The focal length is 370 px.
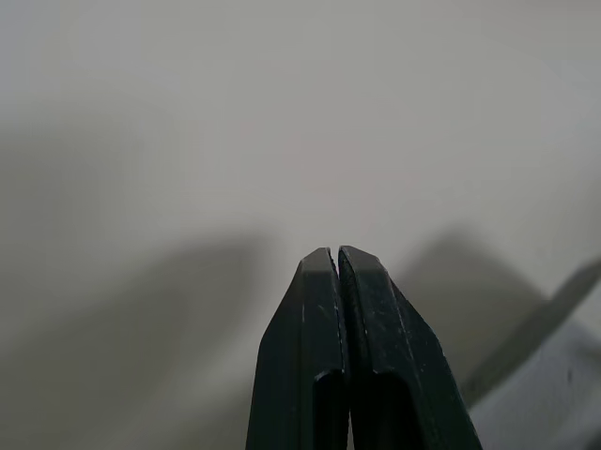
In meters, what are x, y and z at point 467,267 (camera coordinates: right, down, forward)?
(0.065, 0.016, 0.147)

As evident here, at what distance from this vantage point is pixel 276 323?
6.9 centimetres

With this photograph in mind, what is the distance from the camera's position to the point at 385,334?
6.3cm

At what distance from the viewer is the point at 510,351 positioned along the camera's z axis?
0.445 feet

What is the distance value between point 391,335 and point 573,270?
0.13m

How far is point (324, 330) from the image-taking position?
0.212 feet

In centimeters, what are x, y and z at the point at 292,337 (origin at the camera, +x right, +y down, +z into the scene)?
(-0.2, 1.9, 6.5)

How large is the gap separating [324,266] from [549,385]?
0.354 feet

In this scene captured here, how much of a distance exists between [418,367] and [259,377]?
0.03m

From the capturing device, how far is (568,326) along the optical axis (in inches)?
5.61

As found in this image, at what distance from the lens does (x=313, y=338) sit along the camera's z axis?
63 mm

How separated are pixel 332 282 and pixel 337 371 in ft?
0.07

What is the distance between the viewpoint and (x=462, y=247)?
15.1 cm

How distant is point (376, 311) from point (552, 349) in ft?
0.36

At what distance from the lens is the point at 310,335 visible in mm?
64

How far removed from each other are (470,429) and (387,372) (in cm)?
1.3

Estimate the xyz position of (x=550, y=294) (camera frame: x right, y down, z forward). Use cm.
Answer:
(9.9, 2.7, 14.7)

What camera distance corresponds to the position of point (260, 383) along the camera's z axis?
5.9cm
